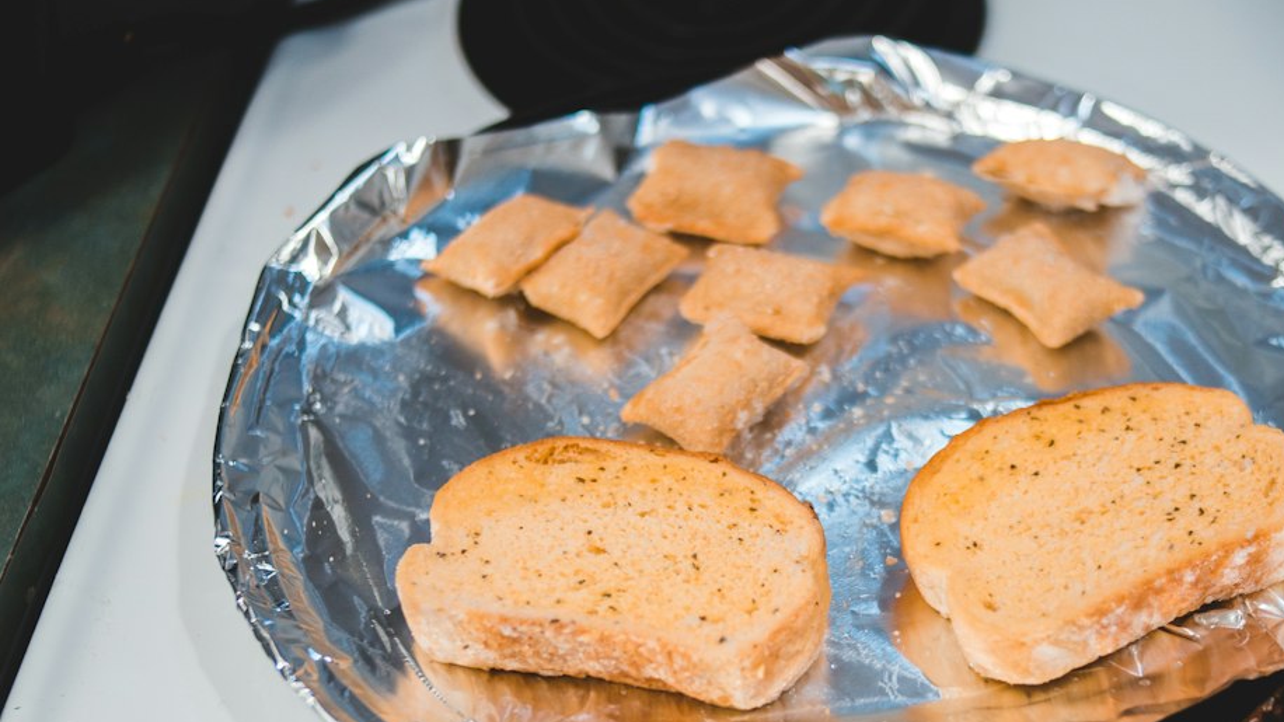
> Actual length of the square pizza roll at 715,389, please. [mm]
48 mm
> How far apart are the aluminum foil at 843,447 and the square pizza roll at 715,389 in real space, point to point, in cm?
4 cm
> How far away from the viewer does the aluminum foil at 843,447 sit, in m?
0.54 m
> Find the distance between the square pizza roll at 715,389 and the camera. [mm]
535 mm
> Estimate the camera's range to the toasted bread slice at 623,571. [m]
0.49 m
